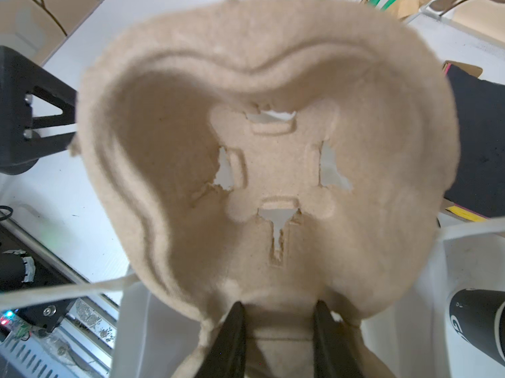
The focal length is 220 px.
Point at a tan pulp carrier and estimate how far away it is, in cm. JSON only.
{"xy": [264, 165], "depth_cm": 9.9}
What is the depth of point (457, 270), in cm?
33.6
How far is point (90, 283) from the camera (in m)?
0.342
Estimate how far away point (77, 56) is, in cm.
44.9
